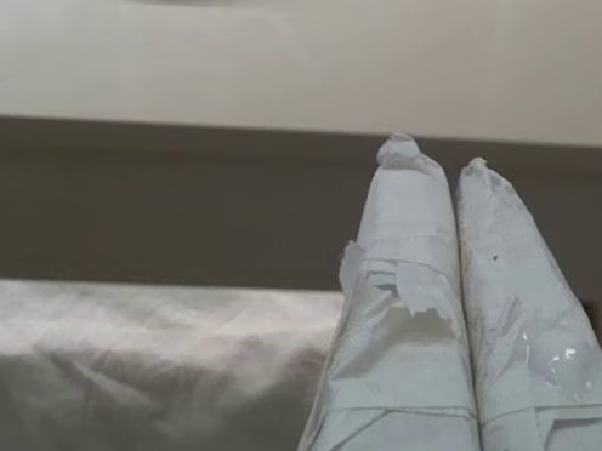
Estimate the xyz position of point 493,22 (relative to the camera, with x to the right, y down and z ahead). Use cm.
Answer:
(10.0, -10.5, 39.9)

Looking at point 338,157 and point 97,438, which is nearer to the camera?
point 338,157

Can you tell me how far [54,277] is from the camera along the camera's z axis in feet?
1.290

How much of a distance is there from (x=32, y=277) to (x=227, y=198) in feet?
0.370

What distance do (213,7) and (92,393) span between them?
1.195 ft

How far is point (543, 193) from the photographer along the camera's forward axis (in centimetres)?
33.8

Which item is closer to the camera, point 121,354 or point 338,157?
point 338,157

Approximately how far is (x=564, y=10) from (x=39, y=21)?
26.5 centimetres

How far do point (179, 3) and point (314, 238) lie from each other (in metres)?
0.140

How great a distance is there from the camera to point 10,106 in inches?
13.04

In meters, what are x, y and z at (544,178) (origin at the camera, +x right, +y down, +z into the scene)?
(0.106, -0.021, 0.333)

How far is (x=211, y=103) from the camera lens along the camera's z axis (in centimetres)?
33.5

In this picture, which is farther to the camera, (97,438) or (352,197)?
(97,438)

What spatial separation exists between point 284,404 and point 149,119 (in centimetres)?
35.8

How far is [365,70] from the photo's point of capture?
1.179 ft

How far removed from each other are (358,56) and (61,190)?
5.73 inches

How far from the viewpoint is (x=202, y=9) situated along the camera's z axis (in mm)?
400

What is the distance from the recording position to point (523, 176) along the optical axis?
332 mm

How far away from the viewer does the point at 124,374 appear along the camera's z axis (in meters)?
0.642

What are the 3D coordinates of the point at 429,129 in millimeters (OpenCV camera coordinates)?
(54, -40, 324)

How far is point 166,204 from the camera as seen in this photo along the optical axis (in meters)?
0.354
